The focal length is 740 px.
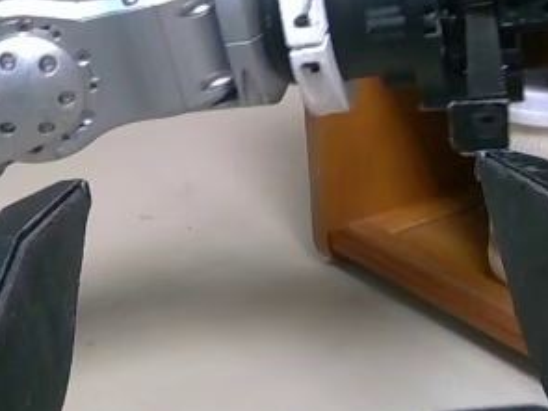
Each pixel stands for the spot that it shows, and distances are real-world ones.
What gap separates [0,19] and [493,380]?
0.777ft

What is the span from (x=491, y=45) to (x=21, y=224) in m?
0.132

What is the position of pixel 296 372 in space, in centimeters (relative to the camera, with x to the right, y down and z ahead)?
(0.9, 6.9, 31.4)

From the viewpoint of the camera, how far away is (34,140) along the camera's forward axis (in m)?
0.220

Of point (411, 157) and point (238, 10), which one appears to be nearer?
point (238, 10)

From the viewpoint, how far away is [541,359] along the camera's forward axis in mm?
95

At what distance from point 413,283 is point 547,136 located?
10.7 centimetres

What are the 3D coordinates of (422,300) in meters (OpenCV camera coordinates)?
(0.073, 0.046, 0.380)

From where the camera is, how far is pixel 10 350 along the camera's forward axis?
0.076 meters

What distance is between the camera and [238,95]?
218 mm

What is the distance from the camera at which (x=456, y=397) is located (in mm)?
302

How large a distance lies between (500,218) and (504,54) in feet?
0.339

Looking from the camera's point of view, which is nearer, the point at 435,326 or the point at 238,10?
the point at 238,10

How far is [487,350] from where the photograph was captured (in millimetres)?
335

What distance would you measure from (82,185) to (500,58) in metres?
0.120

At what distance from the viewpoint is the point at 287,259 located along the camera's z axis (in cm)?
42.9

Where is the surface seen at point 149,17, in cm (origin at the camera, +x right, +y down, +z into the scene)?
(-3.5, -5.3, 19.9)

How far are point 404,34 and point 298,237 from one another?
0.277 m

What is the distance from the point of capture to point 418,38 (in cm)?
19.1

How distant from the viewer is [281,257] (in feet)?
1.416
